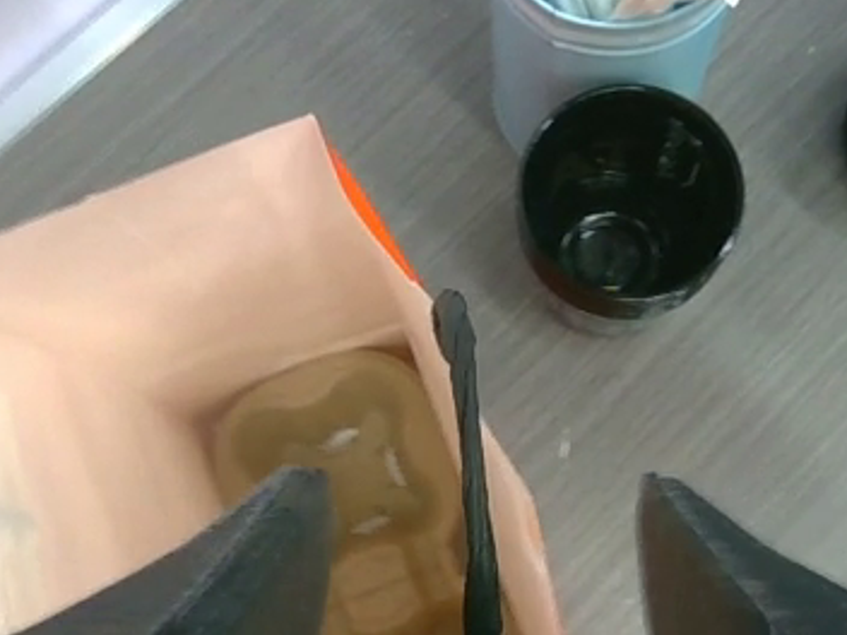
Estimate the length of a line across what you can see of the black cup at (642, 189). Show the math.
Real size ≈ 9.1 cm
Opposite edges: (534, 268), (722, 133)
Size in pixels = sqrt((722 - 534)^2 + (268 - 133)^2) = 231 px
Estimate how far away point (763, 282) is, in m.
0.48
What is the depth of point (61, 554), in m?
0.27
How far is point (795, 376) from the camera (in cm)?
47.6
